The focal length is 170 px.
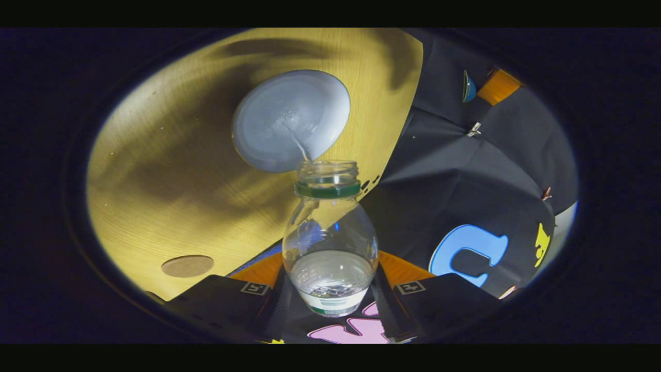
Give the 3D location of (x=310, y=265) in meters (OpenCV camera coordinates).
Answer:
(-0.010, 0.041, 0.092)

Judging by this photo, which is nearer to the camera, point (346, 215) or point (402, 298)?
point (402, 298)

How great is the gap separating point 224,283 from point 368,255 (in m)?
0.09

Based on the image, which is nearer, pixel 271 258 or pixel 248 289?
pixel 248 289

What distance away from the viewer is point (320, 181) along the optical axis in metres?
0.09

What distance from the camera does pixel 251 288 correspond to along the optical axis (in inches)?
2.82

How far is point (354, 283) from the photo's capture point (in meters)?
0.09

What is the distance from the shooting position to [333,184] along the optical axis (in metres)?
0.09

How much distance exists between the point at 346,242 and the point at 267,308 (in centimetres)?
5.9

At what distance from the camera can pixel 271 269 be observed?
4.02 inches

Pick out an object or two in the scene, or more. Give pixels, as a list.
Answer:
- water bottle (331,243)
- open teacup (290,120)
- round coaster (187,266)

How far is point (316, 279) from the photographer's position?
91 mm

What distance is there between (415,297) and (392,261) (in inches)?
1.88

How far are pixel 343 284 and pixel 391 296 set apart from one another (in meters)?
0.03

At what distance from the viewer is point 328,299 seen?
3.67 inches

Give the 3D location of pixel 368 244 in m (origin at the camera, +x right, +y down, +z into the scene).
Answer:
(0.024, 0.028, 0.095)

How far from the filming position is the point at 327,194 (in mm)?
85
